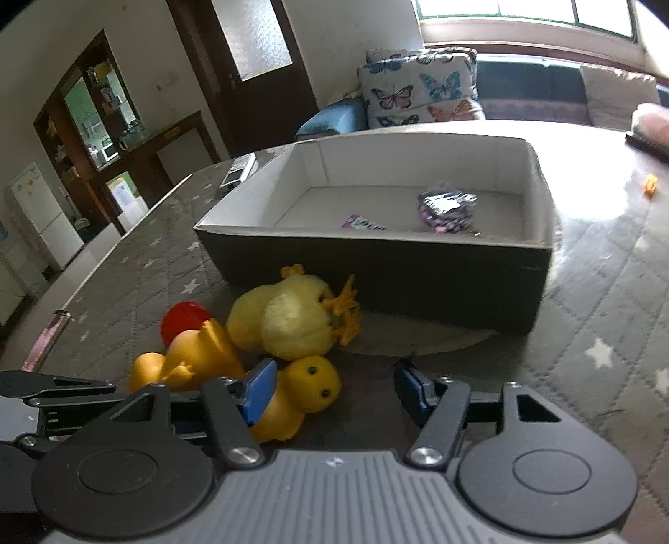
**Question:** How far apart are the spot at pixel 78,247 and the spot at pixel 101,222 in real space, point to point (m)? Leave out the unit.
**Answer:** 0.47

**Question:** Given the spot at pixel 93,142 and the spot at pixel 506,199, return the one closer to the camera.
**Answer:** spot at pixel 506,199

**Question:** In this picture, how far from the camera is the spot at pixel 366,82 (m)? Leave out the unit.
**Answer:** 1.38

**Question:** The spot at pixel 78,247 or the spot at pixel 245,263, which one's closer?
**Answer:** spot at pixel 245,263

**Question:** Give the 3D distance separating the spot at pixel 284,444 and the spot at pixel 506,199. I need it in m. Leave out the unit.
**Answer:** 0.30

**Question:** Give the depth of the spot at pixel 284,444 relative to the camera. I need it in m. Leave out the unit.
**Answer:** 0.17

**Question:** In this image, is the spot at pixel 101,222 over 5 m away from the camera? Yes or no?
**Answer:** No.

